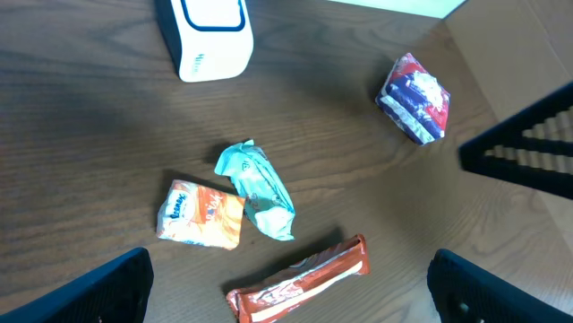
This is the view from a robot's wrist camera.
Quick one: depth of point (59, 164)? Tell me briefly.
The camera is 25.6 centimeters from point (59, 164).
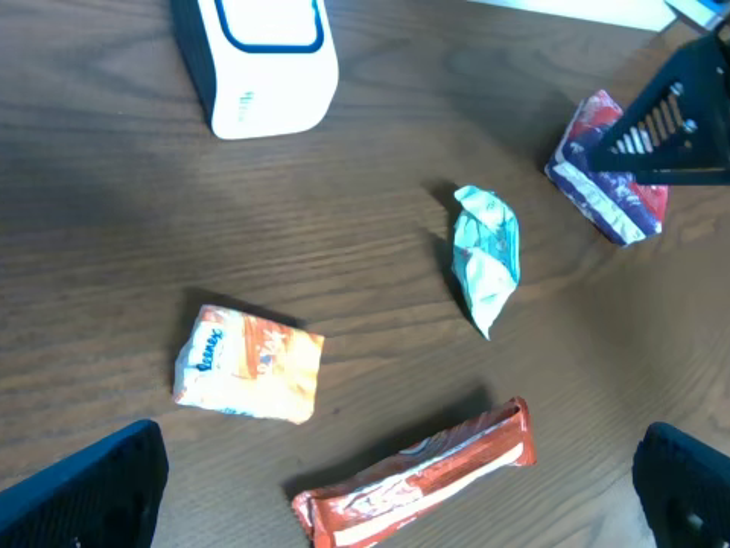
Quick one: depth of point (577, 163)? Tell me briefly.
The camera is 47.8 centimeters from point (577, 163).
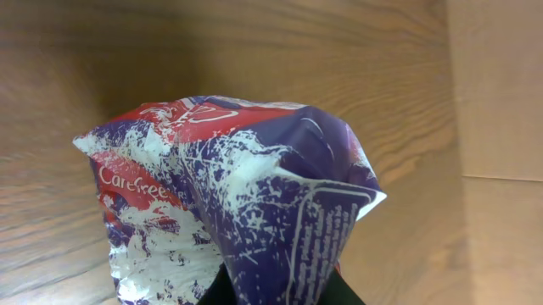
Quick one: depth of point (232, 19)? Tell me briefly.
The camera is 25.6 centimeters from point (232, 19).
